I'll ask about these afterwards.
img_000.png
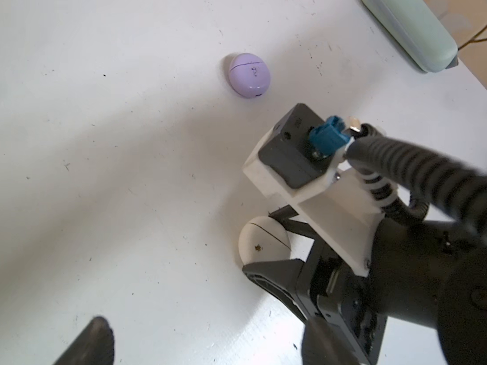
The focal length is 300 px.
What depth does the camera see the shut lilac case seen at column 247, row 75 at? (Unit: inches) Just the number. 12.7
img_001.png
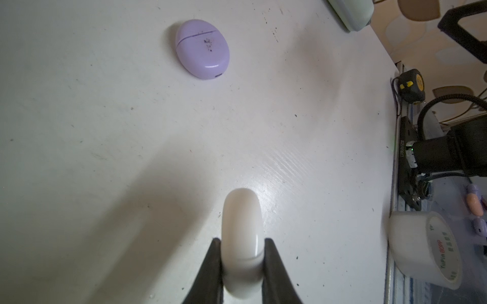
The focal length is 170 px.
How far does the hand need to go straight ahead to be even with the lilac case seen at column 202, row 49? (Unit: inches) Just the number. 4.1
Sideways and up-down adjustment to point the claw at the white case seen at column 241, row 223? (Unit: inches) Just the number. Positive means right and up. +0.0, +1.0
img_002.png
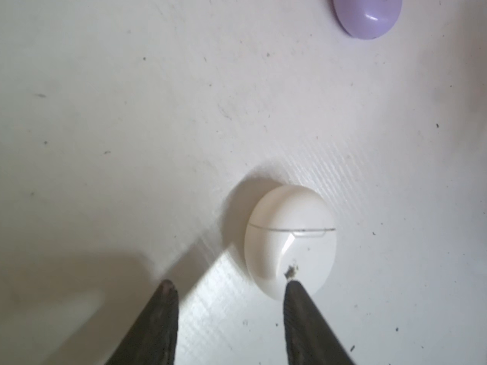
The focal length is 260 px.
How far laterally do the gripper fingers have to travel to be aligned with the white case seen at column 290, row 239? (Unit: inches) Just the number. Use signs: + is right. +1.0
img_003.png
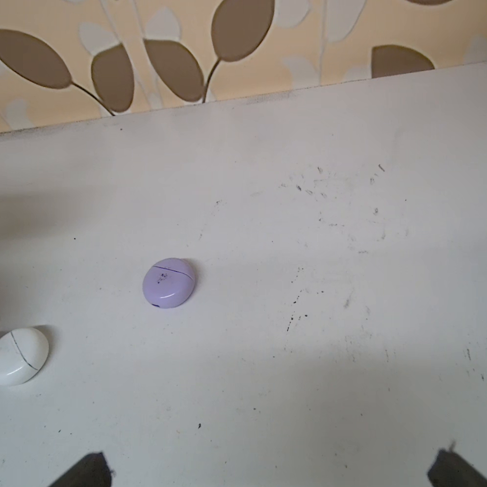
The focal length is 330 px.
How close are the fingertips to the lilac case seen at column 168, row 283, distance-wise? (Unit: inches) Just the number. 9.3
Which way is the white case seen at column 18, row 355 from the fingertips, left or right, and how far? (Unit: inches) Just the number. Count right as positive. -8.5
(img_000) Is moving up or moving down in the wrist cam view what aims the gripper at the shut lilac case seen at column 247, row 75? up
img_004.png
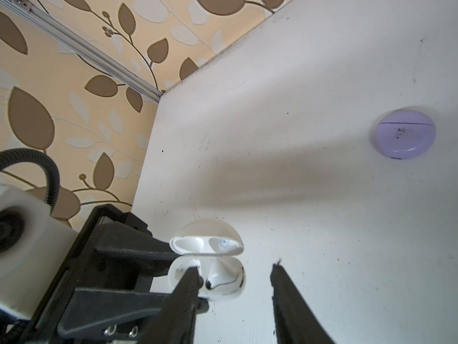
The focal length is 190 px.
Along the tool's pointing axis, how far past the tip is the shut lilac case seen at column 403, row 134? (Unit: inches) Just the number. 4.9
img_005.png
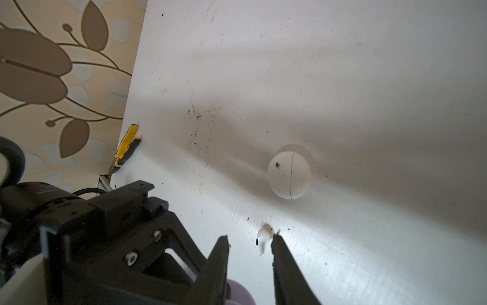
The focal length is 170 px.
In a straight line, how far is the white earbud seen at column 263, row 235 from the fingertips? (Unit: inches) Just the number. 4.8
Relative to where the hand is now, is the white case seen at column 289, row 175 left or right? right
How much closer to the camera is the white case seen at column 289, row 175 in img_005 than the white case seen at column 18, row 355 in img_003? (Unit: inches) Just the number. 4.0
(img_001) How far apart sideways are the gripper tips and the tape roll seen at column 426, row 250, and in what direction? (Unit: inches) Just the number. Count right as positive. +9.9
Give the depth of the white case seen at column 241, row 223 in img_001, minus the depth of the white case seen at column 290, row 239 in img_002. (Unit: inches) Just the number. -1.3
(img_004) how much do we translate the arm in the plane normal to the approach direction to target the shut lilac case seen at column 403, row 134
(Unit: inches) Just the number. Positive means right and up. +6.8, +1.1
